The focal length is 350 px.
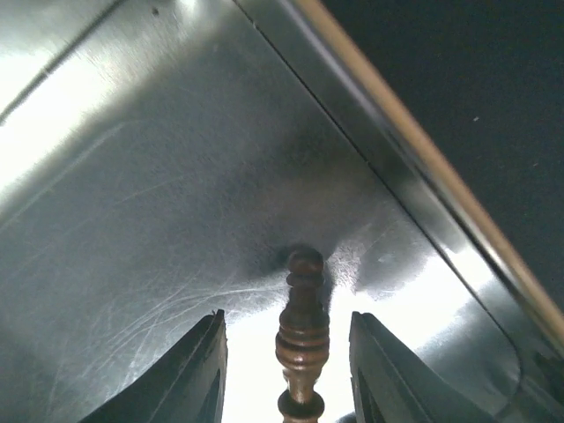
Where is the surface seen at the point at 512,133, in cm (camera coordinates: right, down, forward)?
(7.4, -2.5, 10.8)

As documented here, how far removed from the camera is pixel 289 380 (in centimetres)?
10.5

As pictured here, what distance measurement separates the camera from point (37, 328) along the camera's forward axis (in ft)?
0.385

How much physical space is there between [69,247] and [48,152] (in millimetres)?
31

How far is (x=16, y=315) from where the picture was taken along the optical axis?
0.384ft

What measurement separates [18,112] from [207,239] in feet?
0.234

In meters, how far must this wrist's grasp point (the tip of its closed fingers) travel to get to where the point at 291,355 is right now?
0.010

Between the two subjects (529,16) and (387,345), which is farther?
(529,16)

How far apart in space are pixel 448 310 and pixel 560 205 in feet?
0.162

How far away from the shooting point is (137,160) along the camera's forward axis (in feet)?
0.356

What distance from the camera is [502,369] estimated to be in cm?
11.4

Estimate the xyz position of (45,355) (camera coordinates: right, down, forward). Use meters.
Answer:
(-0.081, 0.050, 0.119)

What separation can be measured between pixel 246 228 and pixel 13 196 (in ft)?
0.252

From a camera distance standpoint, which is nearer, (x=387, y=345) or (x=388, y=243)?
(x=387, y=345)

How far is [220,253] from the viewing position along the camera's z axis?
4.41 inches

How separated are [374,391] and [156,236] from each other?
78mm

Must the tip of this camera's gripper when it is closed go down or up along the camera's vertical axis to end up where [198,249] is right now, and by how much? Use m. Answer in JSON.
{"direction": "up", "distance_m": 0.021}

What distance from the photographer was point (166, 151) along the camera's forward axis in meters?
0.108

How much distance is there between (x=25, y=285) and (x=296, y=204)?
0.096 metres

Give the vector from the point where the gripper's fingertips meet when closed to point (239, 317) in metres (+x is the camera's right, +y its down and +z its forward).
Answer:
(-0.016, 0.002, 0.019)

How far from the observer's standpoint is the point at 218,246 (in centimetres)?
11.2

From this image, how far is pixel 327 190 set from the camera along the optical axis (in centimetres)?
10.8

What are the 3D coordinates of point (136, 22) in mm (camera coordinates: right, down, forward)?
(-43, -57, 102)

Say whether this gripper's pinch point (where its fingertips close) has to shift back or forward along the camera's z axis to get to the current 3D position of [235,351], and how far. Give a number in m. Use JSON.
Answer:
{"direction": "forward", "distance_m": 0.021}

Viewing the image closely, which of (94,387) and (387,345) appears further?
(94,387)
